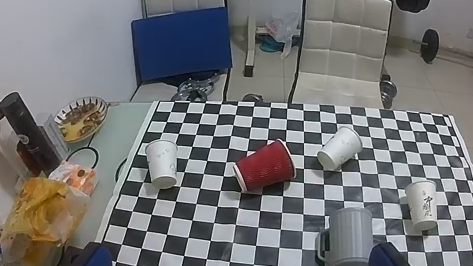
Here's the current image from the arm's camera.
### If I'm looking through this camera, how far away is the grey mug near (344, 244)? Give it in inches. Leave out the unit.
19.6

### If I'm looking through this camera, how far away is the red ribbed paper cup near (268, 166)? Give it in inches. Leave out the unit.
24.2

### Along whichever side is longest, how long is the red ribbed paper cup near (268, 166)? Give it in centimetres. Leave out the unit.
11.7

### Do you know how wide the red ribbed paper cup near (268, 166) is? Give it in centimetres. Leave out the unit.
7.4

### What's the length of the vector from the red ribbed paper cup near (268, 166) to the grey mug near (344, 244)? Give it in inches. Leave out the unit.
8.4

